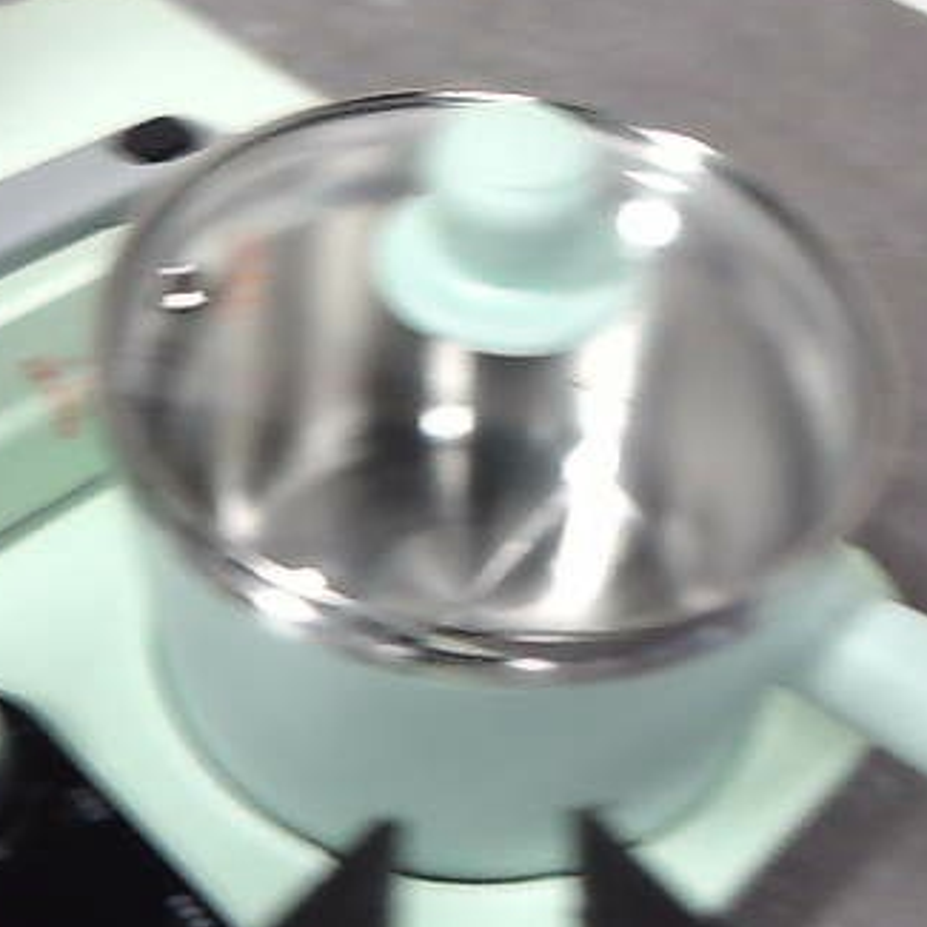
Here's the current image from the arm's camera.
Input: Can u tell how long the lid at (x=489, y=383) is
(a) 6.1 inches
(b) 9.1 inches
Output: (a)
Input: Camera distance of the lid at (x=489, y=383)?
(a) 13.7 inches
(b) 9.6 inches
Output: (b)
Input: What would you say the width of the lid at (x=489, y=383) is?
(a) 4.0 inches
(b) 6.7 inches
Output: (a)
